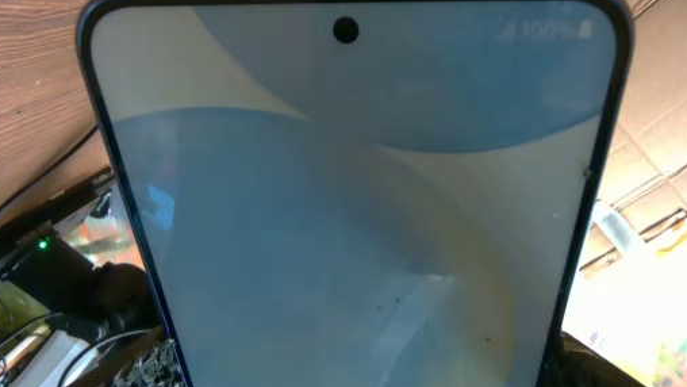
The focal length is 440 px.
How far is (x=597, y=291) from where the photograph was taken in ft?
3.332

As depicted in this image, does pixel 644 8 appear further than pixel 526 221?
Yes

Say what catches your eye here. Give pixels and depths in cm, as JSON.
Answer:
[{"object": "phone", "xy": [357, 219], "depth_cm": 7.1}]

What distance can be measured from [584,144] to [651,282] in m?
1.163

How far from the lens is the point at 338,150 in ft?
0.216

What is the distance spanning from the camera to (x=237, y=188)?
0.231ft

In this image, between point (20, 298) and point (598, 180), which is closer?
point (598, 180)

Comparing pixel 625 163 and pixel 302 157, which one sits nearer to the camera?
pixel 302 157

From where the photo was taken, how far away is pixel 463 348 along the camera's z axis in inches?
3.20

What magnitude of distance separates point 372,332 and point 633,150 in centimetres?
98.0

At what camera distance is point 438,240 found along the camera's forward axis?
7.1 centimetres

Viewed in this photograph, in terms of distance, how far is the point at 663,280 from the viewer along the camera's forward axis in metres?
0.968

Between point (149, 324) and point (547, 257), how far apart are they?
519mm

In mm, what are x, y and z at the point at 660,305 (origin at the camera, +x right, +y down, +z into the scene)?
(760, 267, 998)

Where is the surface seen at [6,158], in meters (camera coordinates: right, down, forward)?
(-0.272, -0.028, 0.370)

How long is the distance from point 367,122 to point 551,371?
0.207ft

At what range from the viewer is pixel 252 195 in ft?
0.232

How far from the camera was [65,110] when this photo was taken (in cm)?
38.4
